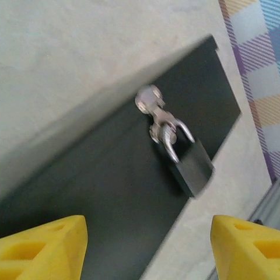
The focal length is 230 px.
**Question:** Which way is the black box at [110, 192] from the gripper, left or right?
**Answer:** left

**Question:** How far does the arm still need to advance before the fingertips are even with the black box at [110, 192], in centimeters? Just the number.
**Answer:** 3.0

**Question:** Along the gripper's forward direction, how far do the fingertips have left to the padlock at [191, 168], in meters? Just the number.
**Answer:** 0.060

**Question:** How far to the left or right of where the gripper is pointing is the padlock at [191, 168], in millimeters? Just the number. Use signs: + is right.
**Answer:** 28

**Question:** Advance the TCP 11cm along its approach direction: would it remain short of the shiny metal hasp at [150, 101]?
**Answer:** no

